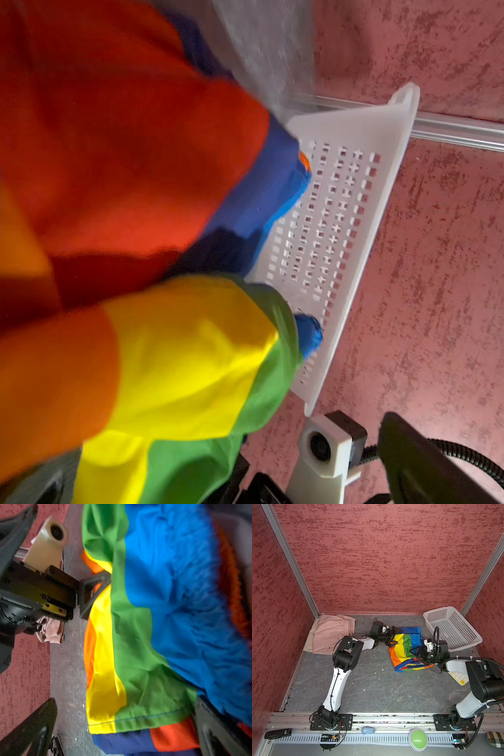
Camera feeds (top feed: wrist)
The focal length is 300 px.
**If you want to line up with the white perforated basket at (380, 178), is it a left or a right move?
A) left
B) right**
B

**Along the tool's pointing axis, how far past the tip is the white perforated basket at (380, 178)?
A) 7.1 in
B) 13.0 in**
A

